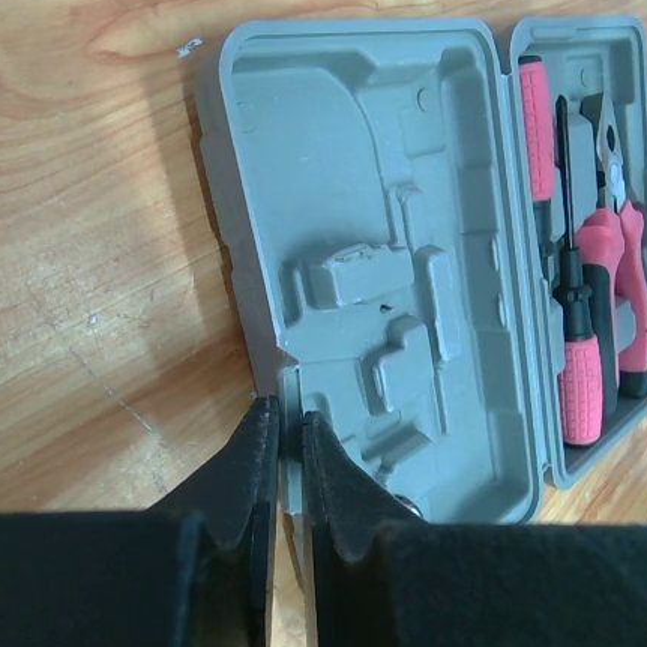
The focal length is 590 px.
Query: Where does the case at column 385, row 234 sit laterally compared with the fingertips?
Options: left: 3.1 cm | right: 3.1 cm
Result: right: 3.1 cm
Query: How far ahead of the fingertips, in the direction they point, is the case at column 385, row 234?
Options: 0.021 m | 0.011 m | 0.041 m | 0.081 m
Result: 0.081 m
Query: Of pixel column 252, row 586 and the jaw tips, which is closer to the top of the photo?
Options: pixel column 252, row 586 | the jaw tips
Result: the jaw tips
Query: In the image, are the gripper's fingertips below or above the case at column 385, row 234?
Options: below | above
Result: below
